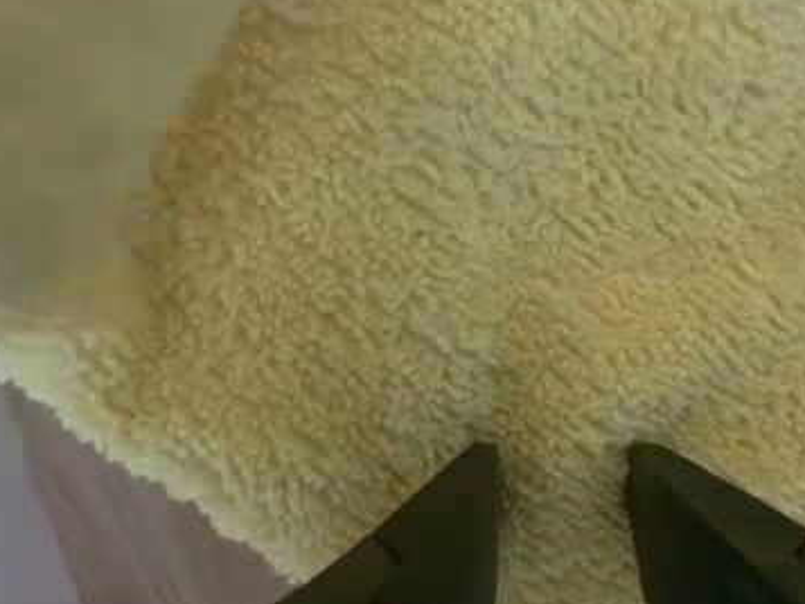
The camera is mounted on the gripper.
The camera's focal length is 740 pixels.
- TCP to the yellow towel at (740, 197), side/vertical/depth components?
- Right 2.4 cm; up 3.9 cm; forward 0.9 cm.
